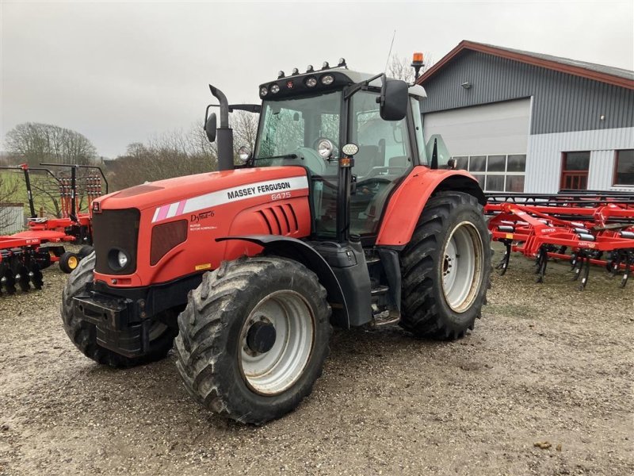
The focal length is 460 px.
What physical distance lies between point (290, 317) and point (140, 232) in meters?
1.13

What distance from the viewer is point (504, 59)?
47.2ft

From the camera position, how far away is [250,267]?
2.85 meters

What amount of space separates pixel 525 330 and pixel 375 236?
2119mm

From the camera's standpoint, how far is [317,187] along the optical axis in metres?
3.73

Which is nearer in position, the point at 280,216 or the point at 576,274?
the point at 280,216

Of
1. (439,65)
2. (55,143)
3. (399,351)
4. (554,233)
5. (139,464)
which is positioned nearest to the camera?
(139,464)

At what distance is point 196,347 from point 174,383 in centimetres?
109

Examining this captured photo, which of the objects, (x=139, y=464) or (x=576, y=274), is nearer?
(x=139, y=464)

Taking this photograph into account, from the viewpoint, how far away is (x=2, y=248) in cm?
677

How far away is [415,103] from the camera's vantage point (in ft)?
14.5

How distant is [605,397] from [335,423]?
1996mm

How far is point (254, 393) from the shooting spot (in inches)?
111

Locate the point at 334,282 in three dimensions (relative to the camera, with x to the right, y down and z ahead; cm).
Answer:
(12, 31, 330)

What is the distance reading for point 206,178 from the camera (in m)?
3.21

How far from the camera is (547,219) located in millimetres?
7457

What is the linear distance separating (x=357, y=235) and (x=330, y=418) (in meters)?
1.47

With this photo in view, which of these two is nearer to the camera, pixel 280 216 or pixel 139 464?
pixel 139 464

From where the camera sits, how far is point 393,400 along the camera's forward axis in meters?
3.27

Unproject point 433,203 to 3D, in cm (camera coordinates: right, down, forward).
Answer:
(107, -32, 427)

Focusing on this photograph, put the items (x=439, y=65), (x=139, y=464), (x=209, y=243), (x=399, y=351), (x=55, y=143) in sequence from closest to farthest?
(x=139, y=464) < (x=209, y=243) < (x=399, y=351) < (x=439, y=65) < (x=55, y=143)

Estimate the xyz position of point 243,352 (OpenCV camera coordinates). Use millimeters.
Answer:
(-474, 740, 3004)

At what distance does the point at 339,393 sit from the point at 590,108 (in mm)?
12556
